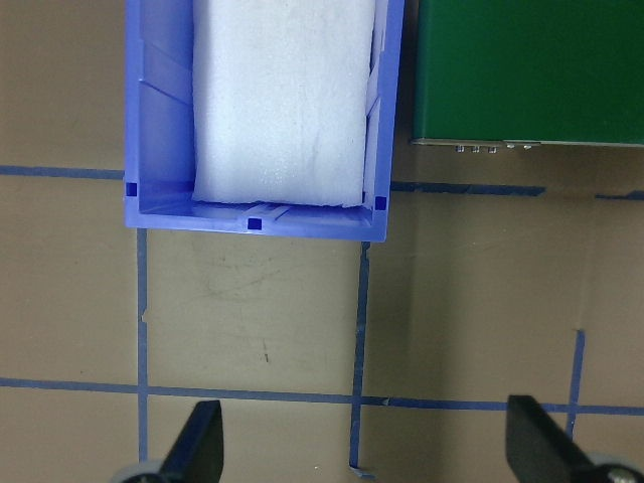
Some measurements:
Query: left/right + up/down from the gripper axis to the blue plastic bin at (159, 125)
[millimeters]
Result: Left: 149 millimeters, up: 128 millimeters
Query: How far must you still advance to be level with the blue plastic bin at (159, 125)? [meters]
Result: 0.235 meters
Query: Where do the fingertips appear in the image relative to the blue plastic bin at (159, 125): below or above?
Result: Below
